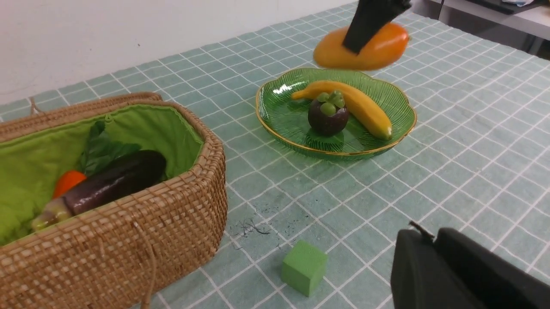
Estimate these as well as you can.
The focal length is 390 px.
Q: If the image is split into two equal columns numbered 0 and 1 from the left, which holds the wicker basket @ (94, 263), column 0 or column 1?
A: column 0
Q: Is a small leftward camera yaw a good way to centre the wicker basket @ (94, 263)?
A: yes
